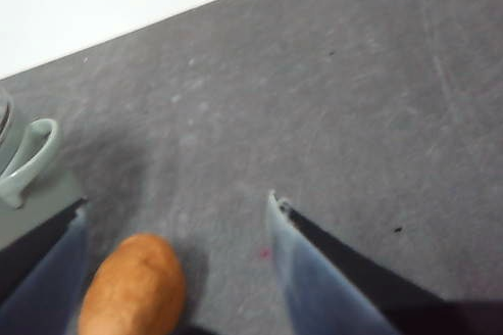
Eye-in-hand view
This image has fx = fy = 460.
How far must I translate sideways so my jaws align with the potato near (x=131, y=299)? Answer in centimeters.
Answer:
left: 3.3
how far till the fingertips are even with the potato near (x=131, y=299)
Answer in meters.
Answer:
0.107
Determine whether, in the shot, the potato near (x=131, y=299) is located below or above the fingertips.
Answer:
below
